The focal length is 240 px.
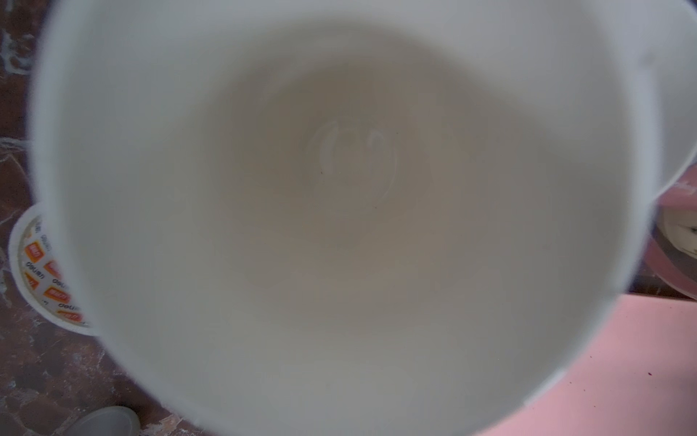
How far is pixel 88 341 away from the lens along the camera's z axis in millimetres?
196

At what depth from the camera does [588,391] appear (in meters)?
0.24

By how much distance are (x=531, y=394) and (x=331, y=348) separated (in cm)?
5.3

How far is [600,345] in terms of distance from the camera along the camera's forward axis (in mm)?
235

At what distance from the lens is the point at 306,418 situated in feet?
0.20

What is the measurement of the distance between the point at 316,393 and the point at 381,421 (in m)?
0.02

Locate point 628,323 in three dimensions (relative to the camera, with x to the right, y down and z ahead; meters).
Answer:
(0.268, 0.095, 0.232)

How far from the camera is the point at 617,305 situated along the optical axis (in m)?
0.23

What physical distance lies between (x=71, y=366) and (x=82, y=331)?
0.06 metres

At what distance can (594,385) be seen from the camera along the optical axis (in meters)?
0.24

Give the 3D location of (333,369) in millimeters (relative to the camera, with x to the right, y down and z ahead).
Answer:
(-4, 44, 76)

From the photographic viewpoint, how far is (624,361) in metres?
0.24

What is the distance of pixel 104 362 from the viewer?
201 millimetres

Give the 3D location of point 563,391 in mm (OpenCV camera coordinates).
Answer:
(214, 161, 242)

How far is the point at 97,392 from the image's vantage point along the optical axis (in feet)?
0.68

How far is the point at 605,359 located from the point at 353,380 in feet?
1.02
